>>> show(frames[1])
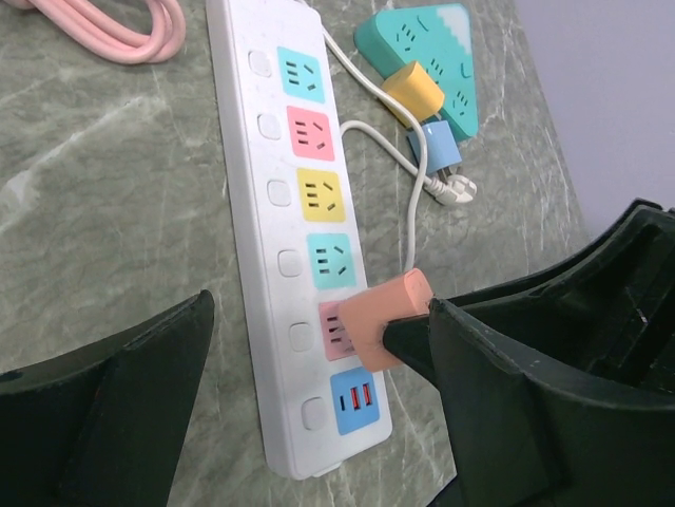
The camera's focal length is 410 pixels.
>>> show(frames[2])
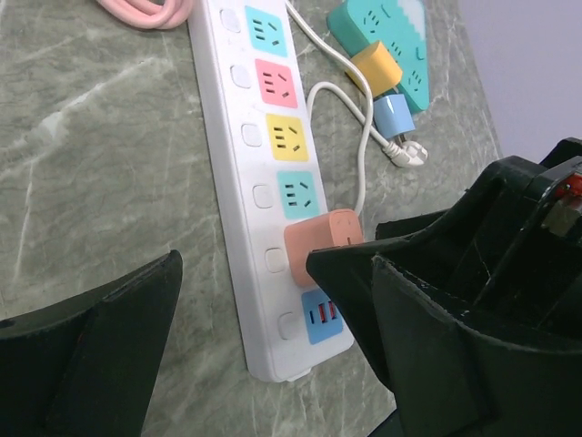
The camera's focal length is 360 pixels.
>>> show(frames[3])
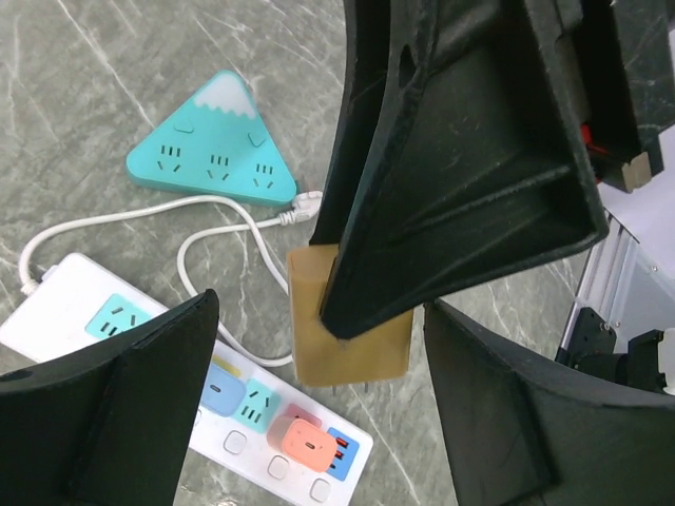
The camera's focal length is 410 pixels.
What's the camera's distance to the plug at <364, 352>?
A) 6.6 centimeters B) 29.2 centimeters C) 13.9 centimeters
C) 13.9 centimeters
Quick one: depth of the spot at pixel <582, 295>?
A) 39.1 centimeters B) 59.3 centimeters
B) 59.3 centimeters
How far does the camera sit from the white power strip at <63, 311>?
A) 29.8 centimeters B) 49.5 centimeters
A) 29.8 centimeters
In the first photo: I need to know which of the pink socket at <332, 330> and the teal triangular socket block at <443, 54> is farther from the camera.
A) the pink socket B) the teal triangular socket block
B) the teal triangular socket block
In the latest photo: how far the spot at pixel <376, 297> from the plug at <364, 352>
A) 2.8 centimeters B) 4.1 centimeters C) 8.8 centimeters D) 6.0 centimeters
A) 2.8 centimeters
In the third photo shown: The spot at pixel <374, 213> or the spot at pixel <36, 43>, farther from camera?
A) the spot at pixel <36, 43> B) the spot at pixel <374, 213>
A) the spot at pixel <36, 43>
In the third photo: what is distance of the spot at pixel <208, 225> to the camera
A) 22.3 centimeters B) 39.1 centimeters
B) 39.1 centimeters
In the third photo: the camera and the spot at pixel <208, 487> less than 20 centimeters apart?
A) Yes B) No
B) No
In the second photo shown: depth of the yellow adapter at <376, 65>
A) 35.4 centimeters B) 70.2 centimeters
A) 35.4 centimeters
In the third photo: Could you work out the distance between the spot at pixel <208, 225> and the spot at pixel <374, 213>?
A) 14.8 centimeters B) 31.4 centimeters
B) 31.4 centimeters
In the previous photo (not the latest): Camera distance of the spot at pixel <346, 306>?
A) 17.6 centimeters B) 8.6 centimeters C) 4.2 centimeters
A) 17.6 centimeters
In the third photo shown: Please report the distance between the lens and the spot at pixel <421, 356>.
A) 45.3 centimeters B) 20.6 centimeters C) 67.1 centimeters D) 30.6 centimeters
A) 45.3 centimeters
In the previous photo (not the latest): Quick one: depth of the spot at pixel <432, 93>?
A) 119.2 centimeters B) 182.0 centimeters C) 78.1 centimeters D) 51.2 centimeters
D) 51.2 centimeters
